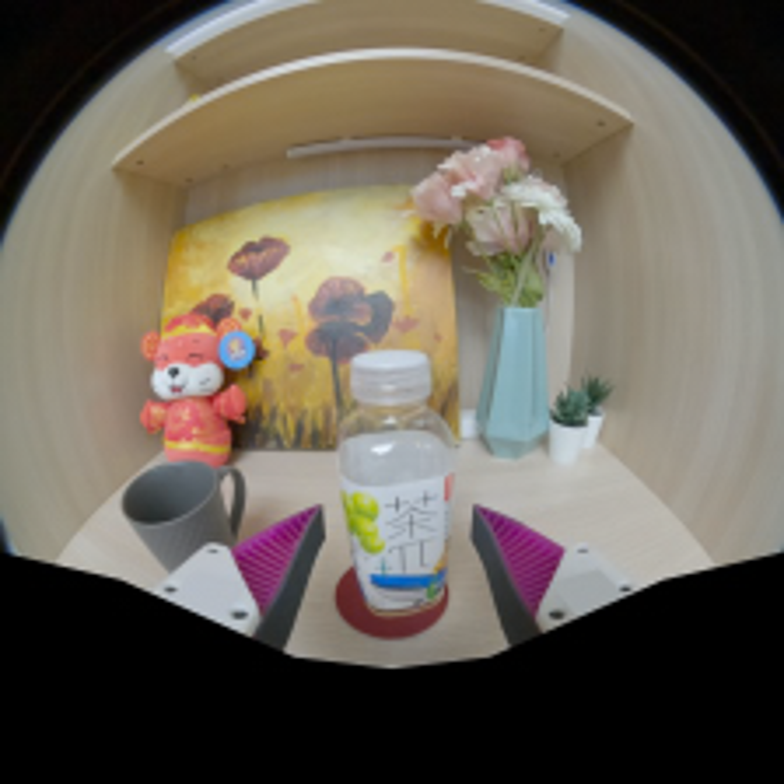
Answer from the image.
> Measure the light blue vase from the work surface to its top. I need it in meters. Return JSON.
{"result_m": 0.193}
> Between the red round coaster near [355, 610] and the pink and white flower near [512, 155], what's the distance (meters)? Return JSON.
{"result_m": 0.468}
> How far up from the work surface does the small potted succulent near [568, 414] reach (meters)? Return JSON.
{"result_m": 0.095}
